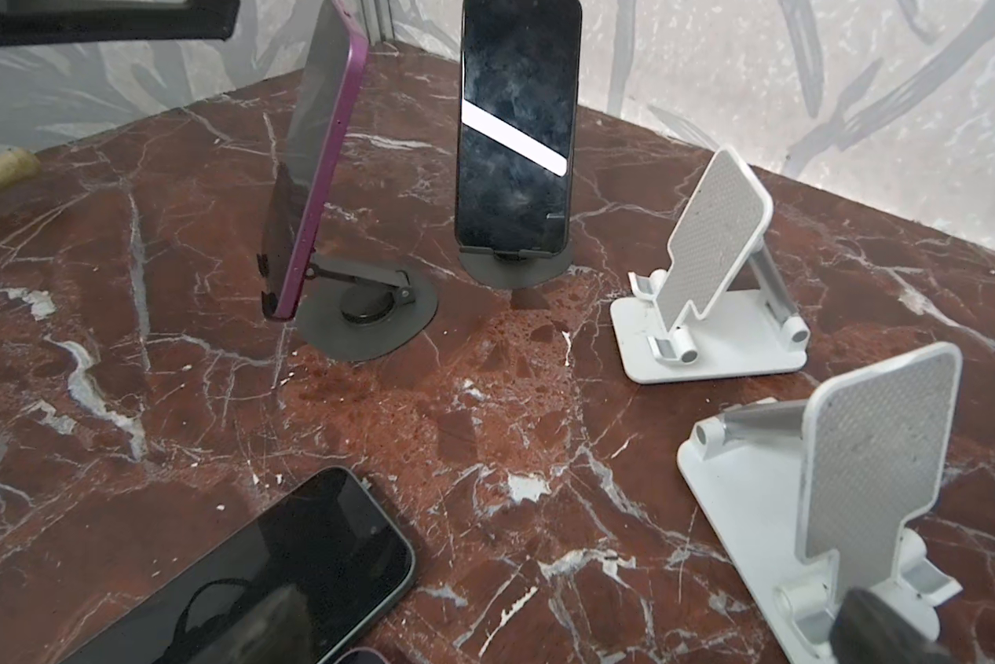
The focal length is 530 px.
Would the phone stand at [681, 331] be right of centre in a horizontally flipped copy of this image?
no
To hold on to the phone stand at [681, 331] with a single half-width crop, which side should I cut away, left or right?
left
